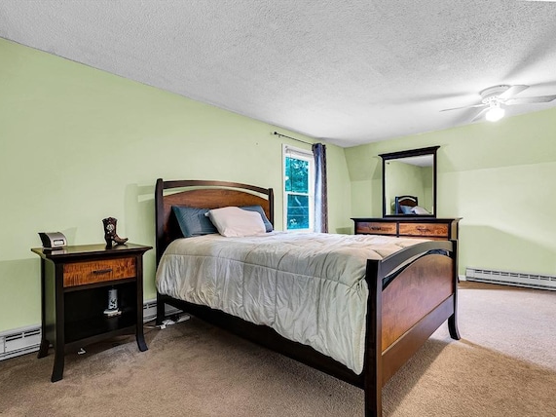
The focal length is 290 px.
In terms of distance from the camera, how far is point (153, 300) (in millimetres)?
2816

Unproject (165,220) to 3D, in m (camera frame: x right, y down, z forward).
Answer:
(-1.14, 0.12, 2.87)

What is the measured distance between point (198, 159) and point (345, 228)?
3.45 metres

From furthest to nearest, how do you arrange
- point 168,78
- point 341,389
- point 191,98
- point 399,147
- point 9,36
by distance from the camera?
point 399,147, point 191,98, point 168,78, point 9,36, point 341,389

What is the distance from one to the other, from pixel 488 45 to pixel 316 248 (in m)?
2.10

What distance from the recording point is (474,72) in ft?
8.92

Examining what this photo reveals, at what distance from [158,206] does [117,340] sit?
3.99 ft

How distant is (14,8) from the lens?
177cm

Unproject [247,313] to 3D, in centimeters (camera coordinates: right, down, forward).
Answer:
(-20, 67, 185)

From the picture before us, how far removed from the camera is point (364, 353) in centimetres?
135

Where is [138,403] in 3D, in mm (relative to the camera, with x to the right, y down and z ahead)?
(-757, 1059, 1543)

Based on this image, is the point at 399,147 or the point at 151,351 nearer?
the point at 151,351

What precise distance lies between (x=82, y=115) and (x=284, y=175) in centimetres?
275

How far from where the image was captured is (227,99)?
3.28 meters

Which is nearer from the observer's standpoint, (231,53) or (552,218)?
(231,53)

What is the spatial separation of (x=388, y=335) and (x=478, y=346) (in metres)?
1.33

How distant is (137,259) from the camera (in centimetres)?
214

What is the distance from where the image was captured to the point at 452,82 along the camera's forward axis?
293 cm

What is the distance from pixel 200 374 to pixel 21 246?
1.66 m

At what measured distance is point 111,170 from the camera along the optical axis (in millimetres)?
2604

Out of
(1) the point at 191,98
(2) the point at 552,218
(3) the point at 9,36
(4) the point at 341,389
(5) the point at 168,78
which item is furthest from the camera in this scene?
(2) the point at 552,218

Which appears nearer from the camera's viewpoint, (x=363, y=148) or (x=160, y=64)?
(x=160, y=64)

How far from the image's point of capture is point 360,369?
4.36ft
